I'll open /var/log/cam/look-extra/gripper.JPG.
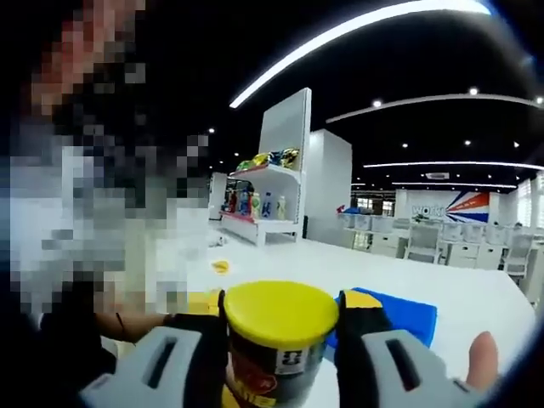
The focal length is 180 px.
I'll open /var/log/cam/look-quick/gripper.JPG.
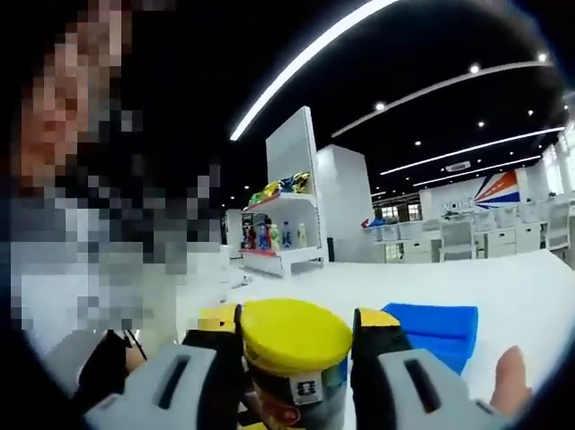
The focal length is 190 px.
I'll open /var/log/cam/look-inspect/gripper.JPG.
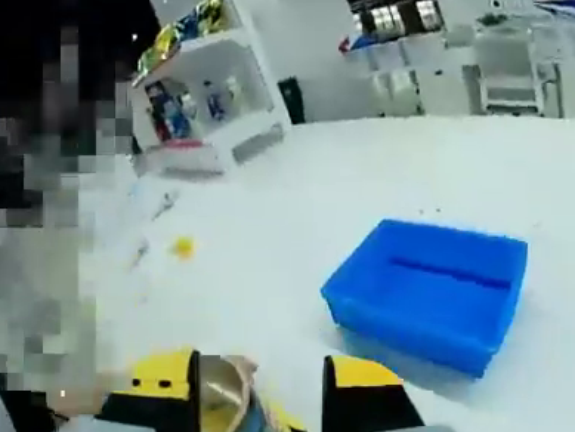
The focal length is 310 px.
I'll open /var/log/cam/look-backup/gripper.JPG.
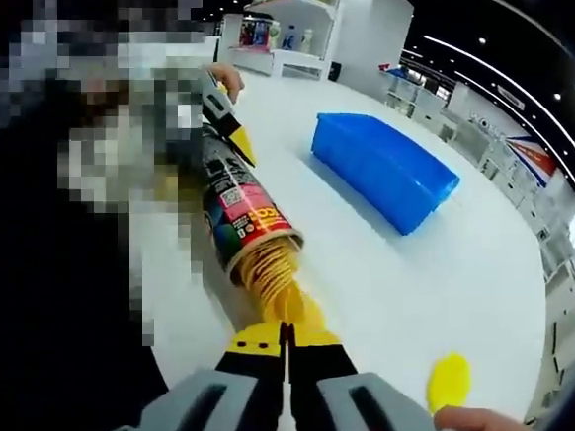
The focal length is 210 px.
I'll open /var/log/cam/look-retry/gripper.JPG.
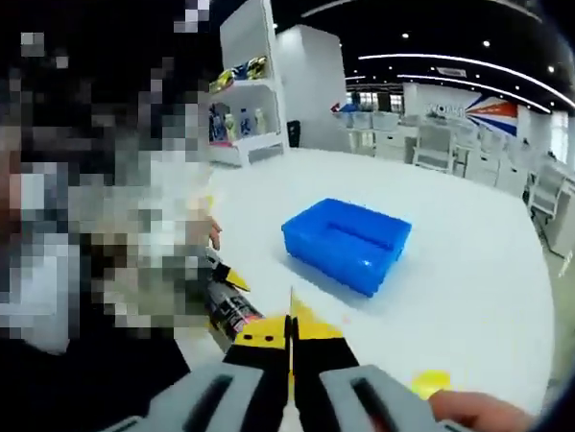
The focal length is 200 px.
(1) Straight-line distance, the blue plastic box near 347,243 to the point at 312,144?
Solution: It's about 262.8 centimetres.
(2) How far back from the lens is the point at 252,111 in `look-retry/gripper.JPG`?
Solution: 133.1 centimetres.
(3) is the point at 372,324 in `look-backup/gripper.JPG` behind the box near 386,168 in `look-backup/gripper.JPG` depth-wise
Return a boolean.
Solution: false
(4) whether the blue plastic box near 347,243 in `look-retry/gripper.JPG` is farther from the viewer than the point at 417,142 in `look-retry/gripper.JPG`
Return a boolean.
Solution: false
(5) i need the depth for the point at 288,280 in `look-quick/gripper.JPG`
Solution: Depth: 105.7 centimetres.
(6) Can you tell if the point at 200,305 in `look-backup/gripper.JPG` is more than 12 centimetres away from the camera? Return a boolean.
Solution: true
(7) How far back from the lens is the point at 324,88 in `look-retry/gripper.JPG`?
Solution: It's 260.6 centimetres away.
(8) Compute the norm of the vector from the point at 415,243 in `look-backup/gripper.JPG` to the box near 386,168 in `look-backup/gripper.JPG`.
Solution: My estimate is 11.0 centimetres.
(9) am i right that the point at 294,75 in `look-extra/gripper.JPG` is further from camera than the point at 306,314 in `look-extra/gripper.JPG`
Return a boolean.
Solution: true
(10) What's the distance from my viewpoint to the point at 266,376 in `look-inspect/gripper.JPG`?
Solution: That's 37.2 centimetres.
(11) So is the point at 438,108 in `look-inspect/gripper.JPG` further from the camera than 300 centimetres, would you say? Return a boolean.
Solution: false
